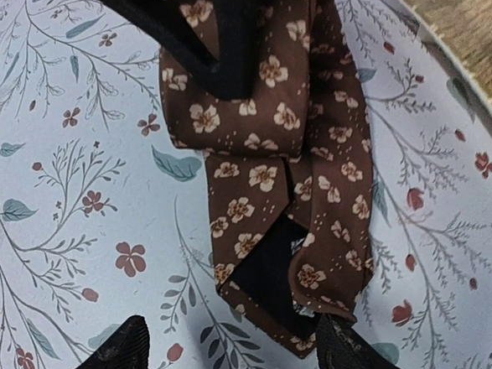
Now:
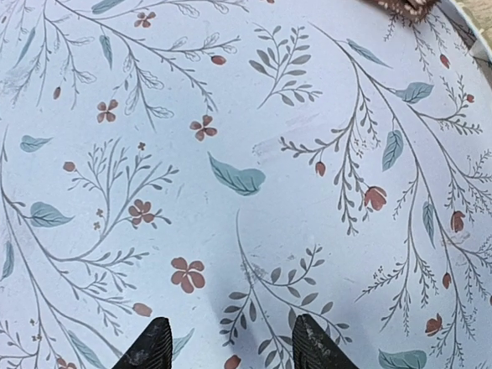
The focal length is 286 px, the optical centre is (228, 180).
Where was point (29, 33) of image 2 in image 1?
[14, 57]
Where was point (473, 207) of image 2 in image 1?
[432, 184]
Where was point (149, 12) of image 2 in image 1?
[112, 34]
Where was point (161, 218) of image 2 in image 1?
[109, 206]
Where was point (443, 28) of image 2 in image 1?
[388, 19]
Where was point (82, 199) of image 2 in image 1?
[45, 193]
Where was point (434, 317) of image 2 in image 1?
[401, 304]
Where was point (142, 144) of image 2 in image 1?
[97, 143]
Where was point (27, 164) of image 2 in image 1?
[3, 167]
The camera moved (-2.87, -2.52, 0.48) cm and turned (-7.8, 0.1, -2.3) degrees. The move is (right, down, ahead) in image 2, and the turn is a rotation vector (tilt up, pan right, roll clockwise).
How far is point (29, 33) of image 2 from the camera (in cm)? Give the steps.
Match in image 1: (14, 57)
Lens distortion: too large to triangulate
Depth by eye ~ 16.0 cm
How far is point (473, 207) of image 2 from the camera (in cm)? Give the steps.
Match in image 1: (432, 184)
Lens distortion: too large to triangulate
Depth by eye ~ 11.6 cm
